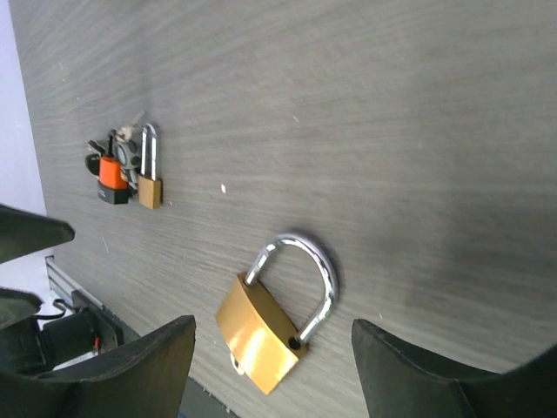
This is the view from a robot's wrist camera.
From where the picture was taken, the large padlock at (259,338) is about 20.5 centimeters away.
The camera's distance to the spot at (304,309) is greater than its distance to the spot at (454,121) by 8.3 centimeters.
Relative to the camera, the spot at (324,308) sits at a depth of 18.7 centimeters.
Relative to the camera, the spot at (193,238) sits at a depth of 31.2 centimeters.
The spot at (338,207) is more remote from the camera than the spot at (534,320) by 5.1 centimeters.
